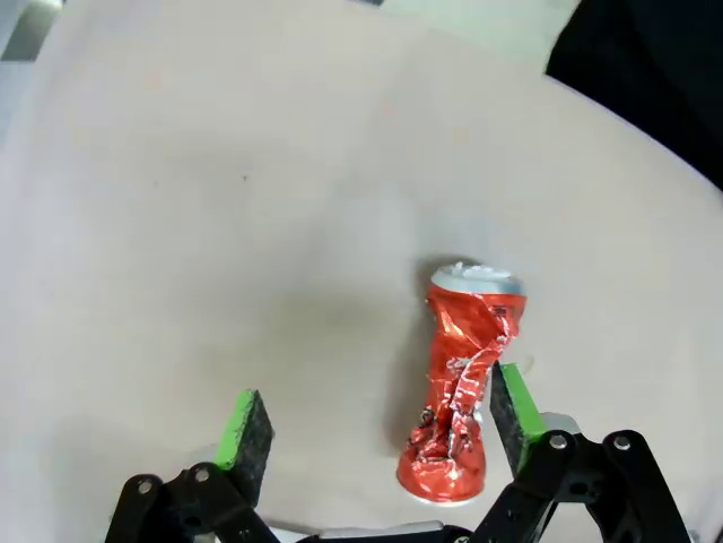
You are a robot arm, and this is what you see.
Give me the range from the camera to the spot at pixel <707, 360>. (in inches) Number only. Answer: 11.0
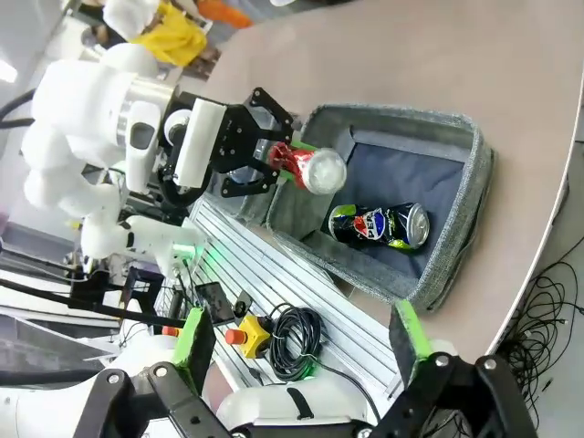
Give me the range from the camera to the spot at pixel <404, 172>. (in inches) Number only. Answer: 17.8
